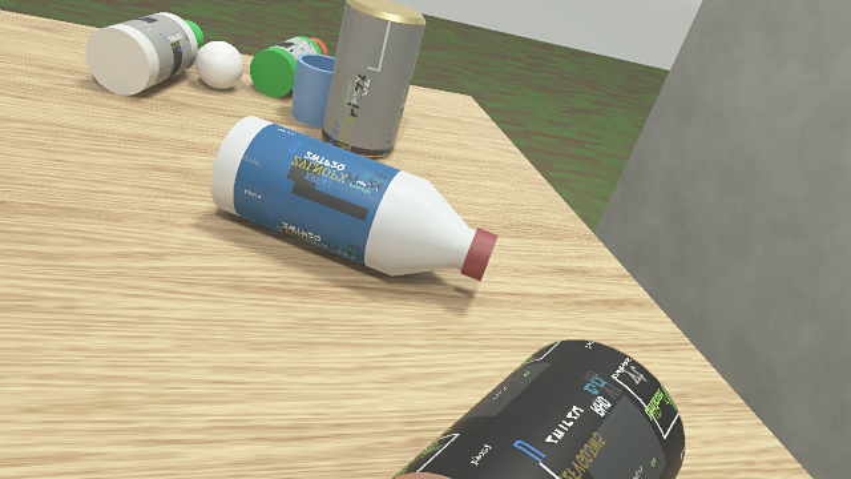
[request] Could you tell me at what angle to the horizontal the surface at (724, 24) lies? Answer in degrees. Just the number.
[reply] 90
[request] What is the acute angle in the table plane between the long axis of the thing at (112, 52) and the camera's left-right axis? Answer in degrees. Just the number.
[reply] 83
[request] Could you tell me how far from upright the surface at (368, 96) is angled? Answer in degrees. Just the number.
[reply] 0
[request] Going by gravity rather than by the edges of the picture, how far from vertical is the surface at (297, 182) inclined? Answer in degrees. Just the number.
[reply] 31
